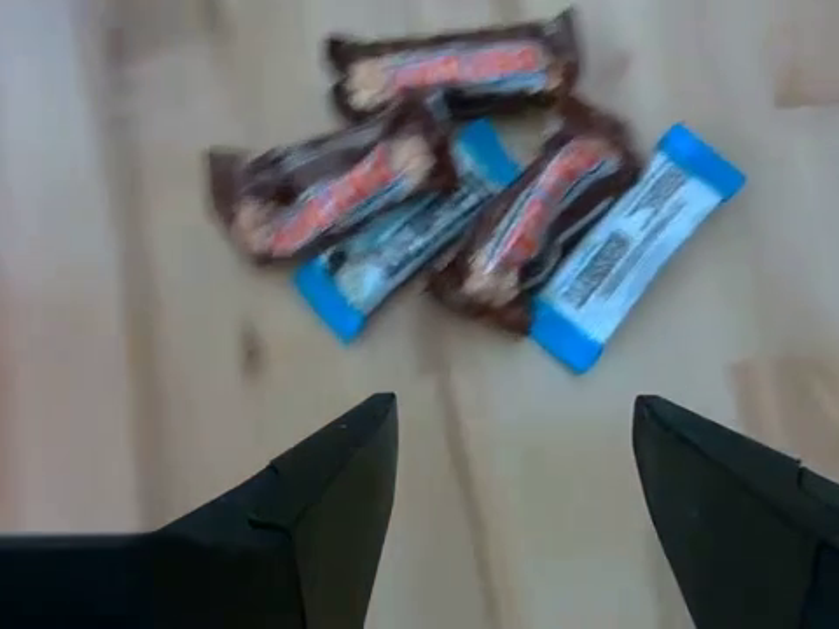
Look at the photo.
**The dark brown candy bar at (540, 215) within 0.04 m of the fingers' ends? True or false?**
false

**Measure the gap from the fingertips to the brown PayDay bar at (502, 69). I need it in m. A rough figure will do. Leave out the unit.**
0.15

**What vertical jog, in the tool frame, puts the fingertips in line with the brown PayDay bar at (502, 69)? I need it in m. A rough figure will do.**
0.07 up

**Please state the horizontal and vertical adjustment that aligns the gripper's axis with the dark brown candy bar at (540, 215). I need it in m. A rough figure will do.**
0.02 right and 0.02 up

